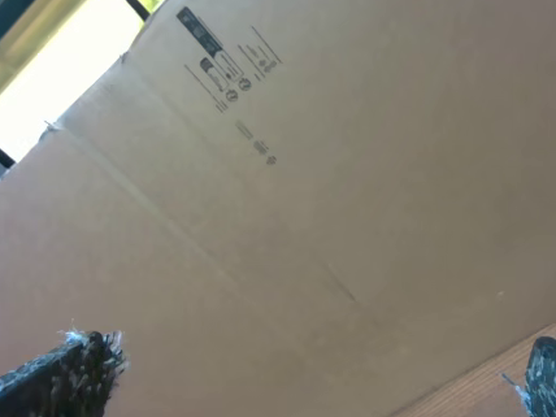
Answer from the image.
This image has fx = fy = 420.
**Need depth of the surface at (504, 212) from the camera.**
Approximately 0.594 m

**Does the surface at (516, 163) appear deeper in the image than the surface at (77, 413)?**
Yes

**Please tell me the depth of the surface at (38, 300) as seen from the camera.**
Approximately 0.757 m

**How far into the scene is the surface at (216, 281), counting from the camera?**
Approximately 0.702 m

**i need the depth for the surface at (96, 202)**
Approximately 0.669 m

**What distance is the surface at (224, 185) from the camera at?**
Approximately 0.633 m

